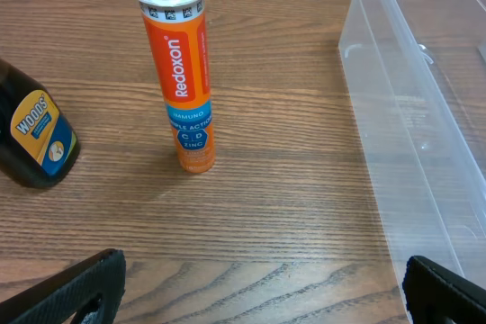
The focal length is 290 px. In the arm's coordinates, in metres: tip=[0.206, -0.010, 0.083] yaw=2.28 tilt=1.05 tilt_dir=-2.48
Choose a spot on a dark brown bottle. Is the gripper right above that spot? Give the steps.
Dark brown bottle: at (15, 121)
Going straight down, the gripper lands at: (246, 307)
Error right in the image ≈ -0.136 m
Error up in the image ≈ 0.083 m
Image right, in the arm's axes = (cos(yaw), sin(yaw)) = (cos(2.28), sin(2.28)) = (-0.651, 0.759)
Image up, in the arm's axes = (-sin(yaw), cos(yaw)) = (-0.759, -0.651)
Move = error right × image right + error up × image up = -0.136 × (-0.651, 0.759) + 0.083 × (-0.759, -0.651) = (0.026, -0.157) m
Target = tip + move = (0.206, -0.010) + (0.026, -0.157) = (0.232, -0.167) m
Distance to move = √(0.026² + (-0.157)²) = 0.159 m
Lined up (within 0.02 m)? 0.159 ≥ 0.02, so no
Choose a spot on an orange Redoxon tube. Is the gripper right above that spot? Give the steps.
Orange Redoxon tube: at (182, 81)
Going straight down, the gripper lands at: (246, 307)
Error right in the image ≈ -0.042 m
Error up in the image ≈ 0.091 m
Image right, in the arm's axes = (cos(yaw), sin(yaw)) = (cos(2.28), sin(2.28)) = (-0.651, 0.759)
Image up, in the arm's axes = (-sin(yaw), cos(yaw)) = (-0.759, -0.651)
Move = error right × image right + error up × image up = -0.042 × (-0.651, 0.759) + 0.091 × (-0.759, -0.651) = (-0.042, -0.091) m
Target = tip + move = (0.206, -0.010) + (-0.042, -0.091) = (0.164, -0.101) m
Distance to move = √((-0.042)² + (-0.091)²) = 0.100 m
Lined up (within 0.02 m)? 0.100 ≥ 0.02, so no
